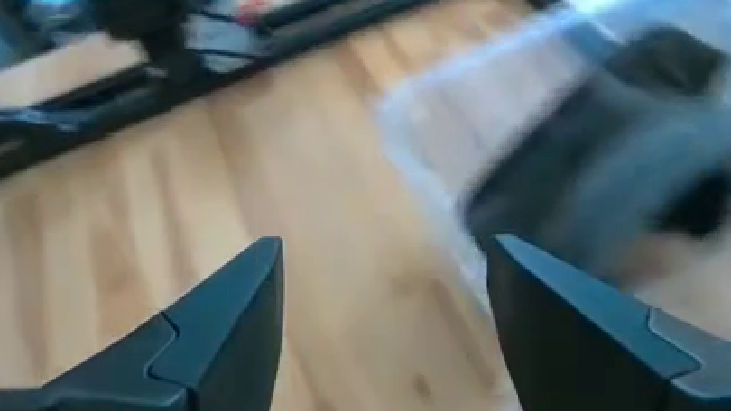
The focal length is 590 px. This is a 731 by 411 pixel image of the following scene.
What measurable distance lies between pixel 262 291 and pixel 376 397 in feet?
1.140

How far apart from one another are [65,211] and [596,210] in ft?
1.528

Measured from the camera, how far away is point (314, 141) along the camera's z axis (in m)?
0.547

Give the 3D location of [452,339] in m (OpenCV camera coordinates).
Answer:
(0.061, 0.095, 0.425)

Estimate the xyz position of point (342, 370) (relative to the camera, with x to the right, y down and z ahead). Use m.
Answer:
(-0.017, 0.117, 0.423)

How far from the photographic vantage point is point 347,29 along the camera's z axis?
624 mm

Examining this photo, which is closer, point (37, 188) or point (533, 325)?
point (533, 325)

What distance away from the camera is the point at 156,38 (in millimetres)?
541

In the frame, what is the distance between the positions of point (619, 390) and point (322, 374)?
0.373 metres

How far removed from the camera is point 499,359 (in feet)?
1.353

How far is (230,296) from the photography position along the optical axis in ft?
0.258

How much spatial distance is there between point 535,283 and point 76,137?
59.4cm

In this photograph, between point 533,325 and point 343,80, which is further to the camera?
point 343,80

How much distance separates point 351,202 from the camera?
1.651 ft

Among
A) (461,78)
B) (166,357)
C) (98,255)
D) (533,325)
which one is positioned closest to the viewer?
(166,357)

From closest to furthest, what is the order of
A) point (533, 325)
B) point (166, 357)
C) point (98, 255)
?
1. point (166, 357)
2. point (533, 325)
3. point (98, 255)

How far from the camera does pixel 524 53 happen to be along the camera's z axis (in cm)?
41.2

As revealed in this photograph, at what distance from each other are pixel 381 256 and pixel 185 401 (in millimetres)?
415

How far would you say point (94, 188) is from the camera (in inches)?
21.78

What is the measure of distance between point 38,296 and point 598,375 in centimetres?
52.5

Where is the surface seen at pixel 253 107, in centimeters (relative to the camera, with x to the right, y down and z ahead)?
(-11.3, -10.0, 58.3)

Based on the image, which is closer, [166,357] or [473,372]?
[166,357]

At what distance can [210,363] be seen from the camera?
0.062 m
